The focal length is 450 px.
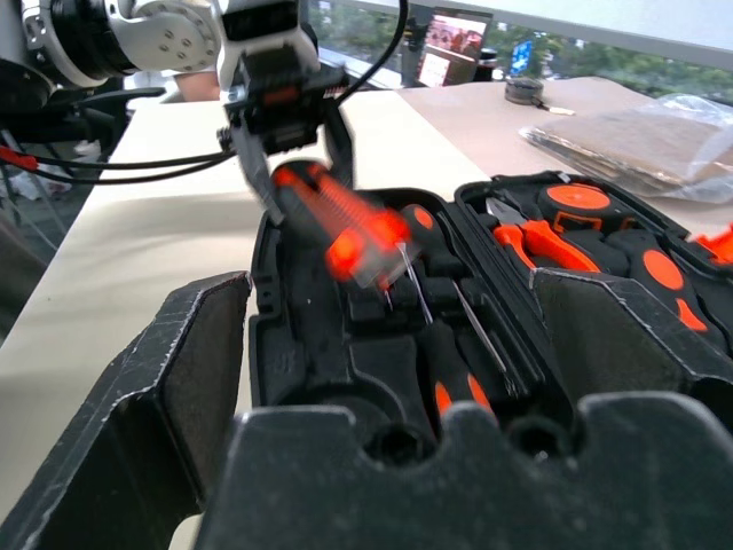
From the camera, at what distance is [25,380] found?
247 millimetres

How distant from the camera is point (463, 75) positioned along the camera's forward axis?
1.076 m

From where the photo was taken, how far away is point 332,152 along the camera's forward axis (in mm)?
285

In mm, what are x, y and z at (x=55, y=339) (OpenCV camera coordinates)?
(-186, 41, 272)

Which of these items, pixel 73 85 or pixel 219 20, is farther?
pixel 73 85

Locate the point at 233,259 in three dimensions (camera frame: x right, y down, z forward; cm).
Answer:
(-9.6, -1.0, 34.1)

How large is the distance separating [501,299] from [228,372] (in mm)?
208

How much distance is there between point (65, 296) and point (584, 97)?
0.786 m

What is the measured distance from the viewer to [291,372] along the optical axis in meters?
0.228

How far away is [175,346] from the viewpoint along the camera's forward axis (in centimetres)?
6.2

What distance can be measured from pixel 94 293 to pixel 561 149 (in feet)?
1.555

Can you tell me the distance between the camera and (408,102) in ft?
2.317

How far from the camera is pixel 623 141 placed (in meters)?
0.485

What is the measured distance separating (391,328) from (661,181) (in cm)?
32.0

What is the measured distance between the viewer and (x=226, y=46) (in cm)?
25.0

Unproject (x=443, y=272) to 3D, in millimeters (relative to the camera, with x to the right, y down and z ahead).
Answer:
(53, -1, 290)

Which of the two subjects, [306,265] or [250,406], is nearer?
[250,406]

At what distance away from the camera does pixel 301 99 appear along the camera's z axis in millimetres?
262

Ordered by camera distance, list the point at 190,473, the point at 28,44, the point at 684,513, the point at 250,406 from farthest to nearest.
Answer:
the point at 28,44, the point at 250,406, the point at 190,473, the point at 684,513

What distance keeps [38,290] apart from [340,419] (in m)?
0.338

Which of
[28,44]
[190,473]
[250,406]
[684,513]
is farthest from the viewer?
[28,44]

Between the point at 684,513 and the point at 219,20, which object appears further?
the point at 219,20

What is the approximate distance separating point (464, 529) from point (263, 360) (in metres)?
0.204
